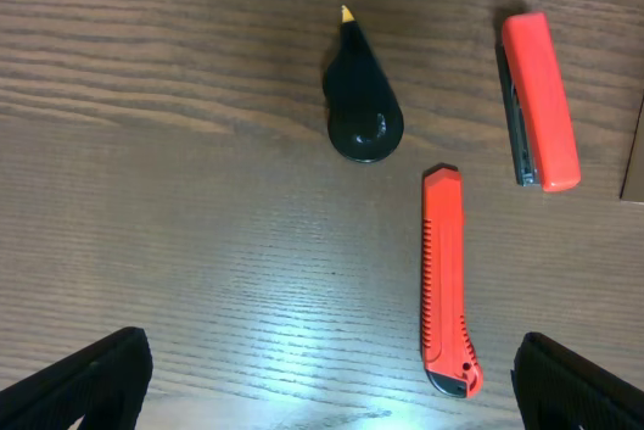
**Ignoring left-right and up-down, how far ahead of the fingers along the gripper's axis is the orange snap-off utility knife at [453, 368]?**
about 11.3 cm

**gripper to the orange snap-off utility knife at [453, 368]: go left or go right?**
right

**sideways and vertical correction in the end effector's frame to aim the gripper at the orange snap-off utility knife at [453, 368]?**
8.0 cm to the right, then 13.0 cm down

